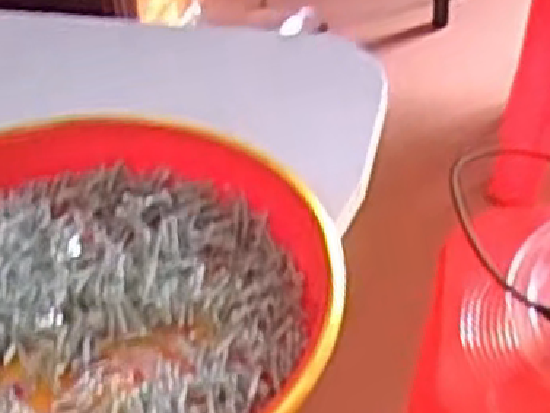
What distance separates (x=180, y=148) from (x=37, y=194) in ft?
0.223

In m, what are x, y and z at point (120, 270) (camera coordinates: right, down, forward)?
(-0.064, 0.026, 0.456)

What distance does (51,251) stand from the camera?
46.4cm

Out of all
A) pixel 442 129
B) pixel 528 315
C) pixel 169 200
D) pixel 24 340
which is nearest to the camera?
pixel 24 340

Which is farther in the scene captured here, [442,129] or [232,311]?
[442,129]

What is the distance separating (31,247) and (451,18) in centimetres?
165.0

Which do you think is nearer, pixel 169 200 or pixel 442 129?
pixel 169 200

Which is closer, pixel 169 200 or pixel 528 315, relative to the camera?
pixel 169 200

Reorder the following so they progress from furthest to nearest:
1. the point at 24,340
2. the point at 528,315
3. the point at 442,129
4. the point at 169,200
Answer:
the point at 442,129 > the point at 528,315 > the point at 169,200 > the point at 24,340

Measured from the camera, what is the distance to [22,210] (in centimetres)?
49.1

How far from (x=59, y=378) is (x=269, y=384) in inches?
3.17

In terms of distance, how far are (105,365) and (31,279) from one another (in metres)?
0.052

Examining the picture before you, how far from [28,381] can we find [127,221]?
89 millimetres

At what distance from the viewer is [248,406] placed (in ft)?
1.316

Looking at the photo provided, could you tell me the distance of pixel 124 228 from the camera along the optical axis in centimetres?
47.5

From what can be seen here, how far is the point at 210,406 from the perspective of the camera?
402 millimetres

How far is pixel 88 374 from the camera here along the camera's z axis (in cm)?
42.2

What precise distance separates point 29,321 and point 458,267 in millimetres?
408

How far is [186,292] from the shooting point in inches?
17.69

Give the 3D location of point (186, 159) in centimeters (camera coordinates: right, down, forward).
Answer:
(-4.1, -2.1, 50.6)

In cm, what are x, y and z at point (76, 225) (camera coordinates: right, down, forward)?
(-8.6, 0.8, 47.9)

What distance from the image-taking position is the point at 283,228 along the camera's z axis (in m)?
0.469

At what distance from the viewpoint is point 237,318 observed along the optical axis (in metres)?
0.435
